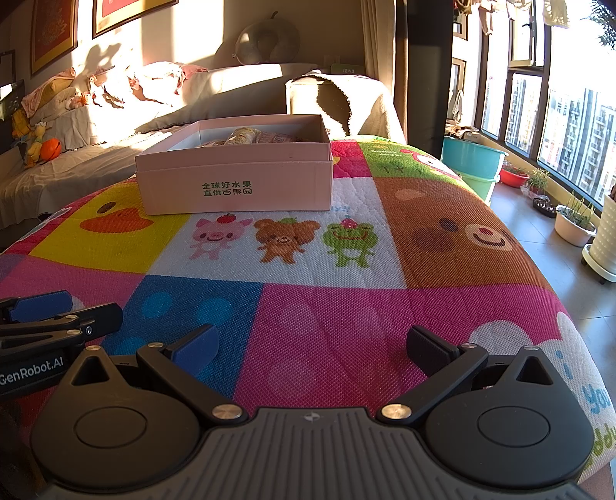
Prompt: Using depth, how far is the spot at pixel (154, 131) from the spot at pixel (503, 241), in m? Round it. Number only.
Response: 1.47

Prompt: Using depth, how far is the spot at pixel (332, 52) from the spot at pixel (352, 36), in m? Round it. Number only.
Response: 0.14

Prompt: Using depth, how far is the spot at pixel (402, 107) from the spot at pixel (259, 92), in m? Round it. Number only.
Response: 0.64

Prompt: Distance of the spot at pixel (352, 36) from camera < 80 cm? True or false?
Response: false

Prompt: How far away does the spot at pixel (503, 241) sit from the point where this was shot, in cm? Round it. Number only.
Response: 23

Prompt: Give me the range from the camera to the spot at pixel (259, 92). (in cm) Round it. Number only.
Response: 113

